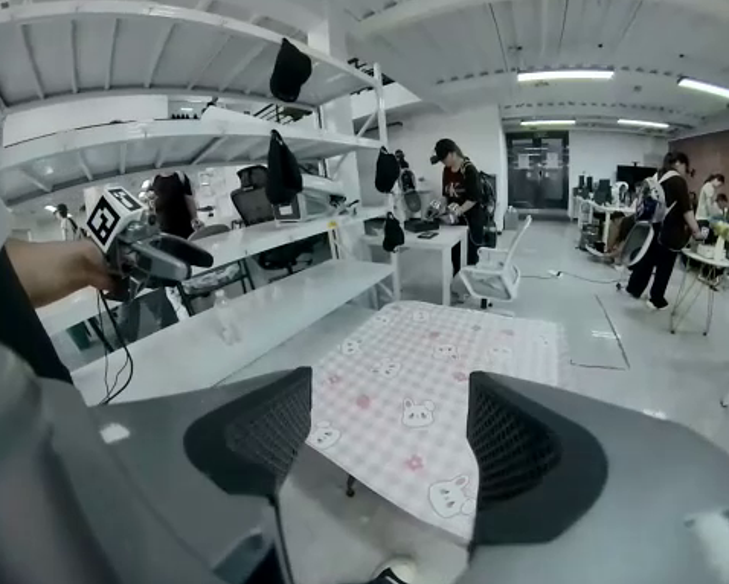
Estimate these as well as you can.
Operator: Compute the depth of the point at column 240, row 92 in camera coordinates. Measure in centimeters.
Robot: 127.6
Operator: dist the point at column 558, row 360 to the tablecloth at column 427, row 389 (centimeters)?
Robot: 38.2
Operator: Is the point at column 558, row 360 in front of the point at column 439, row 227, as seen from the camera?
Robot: yes
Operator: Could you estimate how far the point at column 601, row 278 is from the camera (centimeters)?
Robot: 226.5
